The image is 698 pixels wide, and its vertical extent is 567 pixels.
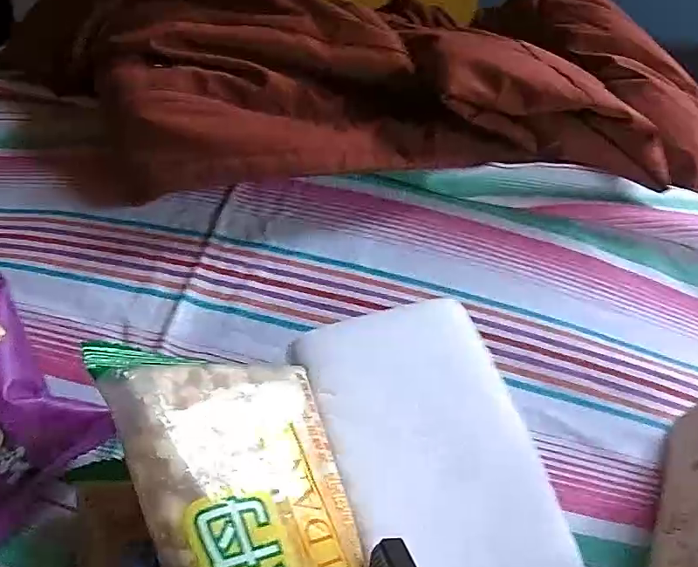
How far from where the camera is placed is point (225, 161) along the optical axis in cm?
18.8

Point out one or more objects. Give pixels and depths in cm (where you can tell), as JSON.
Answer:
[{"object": "dark red blanket", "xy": [364, 78], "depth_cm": 22.3}, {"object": "clear rice-cracker packet", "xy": [268, 541]}, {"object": "white block", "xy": [438, 462], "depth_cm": 13.5}]

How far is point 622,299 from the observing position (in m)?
0.204

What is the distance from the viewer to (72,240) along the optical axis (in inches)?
7.55

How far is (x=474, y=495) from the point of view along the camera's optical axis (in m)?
0.131

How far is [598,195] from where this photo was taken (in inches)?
9.19

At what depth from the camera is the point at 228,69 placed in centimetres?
20.2

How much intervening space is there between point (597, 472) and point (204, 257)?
15.6cm

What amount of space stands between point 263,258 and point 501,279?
0.089 meters

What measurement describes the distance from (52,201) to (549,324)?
8.14 inches

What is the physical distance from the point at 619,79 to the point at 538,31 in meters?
0.083

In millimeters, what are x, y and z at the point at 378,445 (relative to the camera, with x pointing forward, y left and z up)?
(136, -8, -42)

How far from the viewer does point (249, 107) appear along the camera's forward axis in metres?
0.204

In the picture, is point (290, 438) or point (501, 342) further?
point (501, 342)

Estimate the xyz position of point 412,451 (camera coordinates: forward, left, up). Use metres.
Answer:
(0.136, -0.017, -0.043)

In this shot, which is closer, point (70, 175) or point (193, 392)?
point (193, 392)

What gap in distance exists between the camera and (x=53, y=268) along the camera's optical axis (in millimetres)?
183

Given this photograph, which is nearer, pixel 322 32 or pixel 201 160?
pixel 201 160
